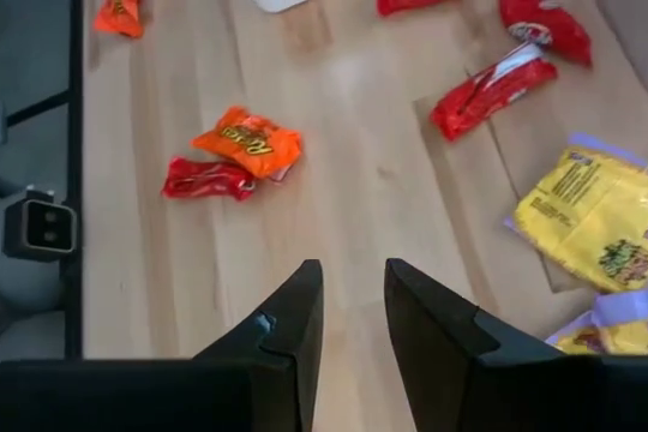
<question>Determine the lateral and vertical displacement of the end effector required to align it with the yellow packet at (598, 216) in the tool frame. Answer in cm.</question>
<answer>It's 14.3 centimeters to the right and 2.3 centimeters down.</answer>
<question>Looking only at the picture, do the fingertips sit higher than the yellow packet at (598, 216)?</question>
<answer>No.</answer>
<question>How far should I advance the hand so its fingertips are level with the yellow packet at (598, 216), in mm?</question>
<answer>I'd say 109 millimeters.</answer>
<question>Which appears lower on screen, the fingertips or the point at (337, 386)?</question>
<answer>In the picture, the point at (337, 386) appears lower than the fingertips.</answer>
